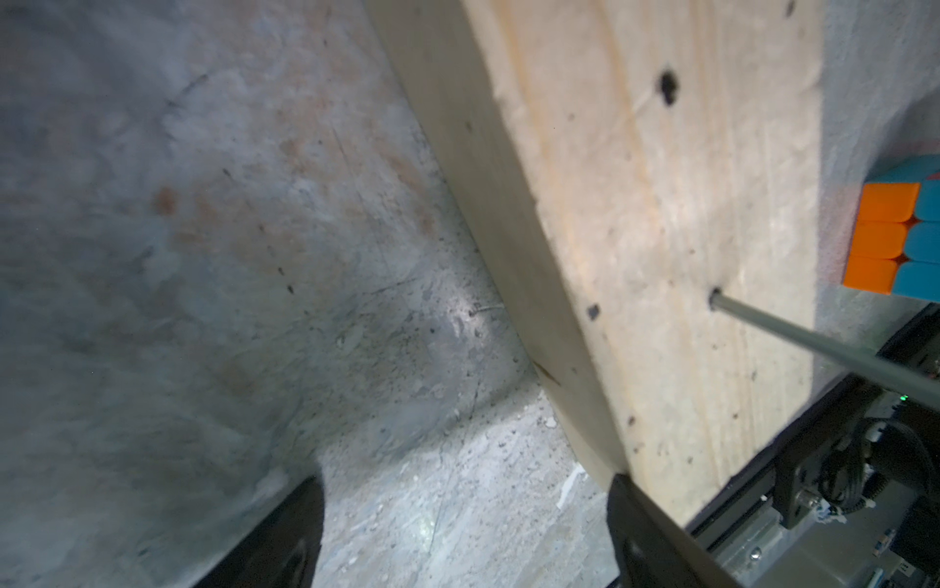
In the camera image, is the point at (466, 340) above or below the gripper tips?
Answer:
above
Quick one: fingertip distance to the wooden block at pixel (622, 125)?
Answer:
roughly 9.2 cm
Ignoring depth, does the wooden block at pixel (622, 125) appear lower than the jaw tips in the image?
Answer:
no
